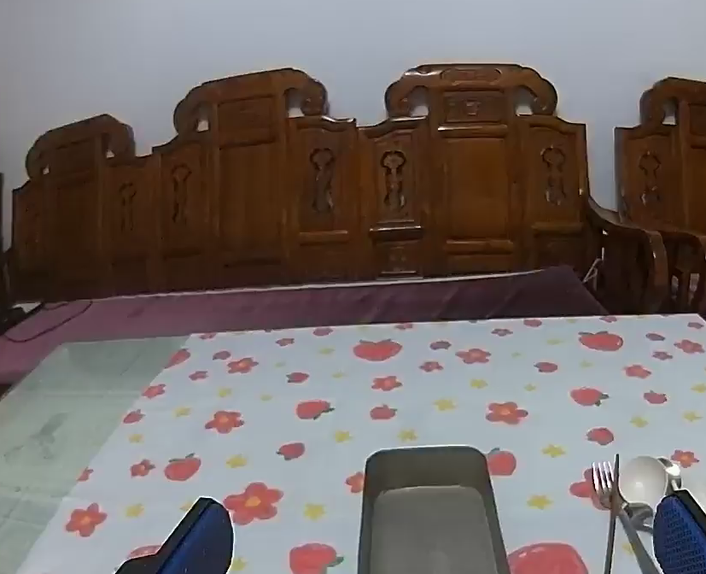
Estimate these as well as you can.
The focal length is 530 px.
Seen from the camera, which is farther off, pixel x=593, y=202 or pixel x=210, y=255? pixel x=210, y=255
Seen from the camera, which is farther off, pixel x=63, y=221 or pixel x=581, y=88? pixel x=63, y=221
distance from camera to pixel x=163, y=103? about 1.67m
